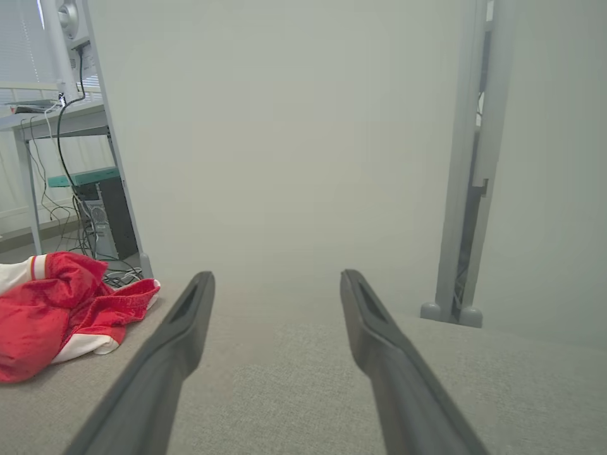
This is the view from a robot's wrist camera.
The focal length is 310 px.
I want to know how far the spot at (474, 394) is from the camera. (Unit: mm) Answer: ~268 mm.
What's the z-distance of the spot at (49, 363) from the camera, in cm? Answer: ~30.1 cm.
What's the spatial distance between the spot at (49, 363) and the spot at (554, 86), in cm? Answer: ~78.0 cm.
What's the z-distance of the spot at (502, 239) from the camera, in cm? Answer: ~60.3 cm.
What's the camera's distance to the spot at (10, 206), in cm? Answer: ~192.3 cm.
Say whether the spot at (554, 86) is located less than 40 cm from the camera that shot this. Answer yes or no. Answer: No.
